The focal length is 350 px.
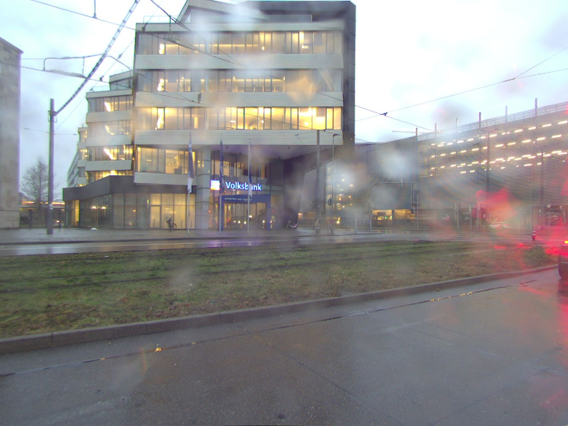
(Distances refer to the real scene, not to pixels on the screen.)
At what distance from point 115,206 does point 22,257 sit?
2877cm

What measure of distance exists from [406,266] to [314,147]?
29.2 m

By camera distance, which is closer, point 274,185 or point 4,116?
point 4,116

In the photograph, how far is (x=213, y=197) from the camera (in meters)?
38.1

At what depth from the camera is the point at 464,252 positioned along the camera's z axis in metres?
14.0

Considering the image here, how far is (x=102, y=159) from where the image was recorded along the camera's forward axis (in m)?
52.3

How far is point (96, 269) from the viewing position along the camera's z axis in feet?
27.0

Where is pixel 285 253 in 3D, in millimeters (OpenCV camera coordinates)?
(30, 1486, 13258)

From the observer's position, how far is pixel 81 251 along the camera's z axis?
1222 centimetres

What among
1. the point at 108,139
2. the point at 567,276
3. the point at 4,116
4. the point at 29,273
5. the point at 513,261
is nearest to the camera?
the point at 29,273

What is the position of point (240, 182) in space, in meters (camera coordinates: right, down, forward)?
(-5.08, -3.33, 39.79)

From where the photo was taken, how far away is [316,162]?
31346mm

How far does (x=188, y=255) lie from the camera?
1155cm

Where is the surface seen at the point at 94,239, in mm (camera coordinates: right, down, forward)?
(-9688, 1299, 17282)

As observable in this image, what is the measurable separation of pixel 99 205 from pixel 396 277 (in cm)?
4133

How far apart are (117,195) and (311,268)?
3413 centimetres

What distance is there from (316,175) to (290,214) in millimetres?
11747

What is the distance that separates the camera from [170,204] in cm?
3755

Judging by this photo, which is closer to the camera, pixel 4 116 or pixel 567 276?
pixel 567 276

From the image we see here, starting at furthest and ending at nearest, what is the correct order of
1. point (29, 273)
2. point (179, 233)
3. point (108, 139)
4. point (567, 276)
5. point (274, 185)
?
point (108, 139), point (274, 185), point (179, 233), point (567, 276), point (29, 273)

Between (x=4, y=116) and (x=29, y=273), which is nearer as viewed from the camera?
(x=29, y=273)

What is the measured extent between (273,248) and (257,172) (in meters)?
32.2

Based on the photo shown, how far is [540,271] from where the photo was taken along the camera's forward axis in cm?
1006
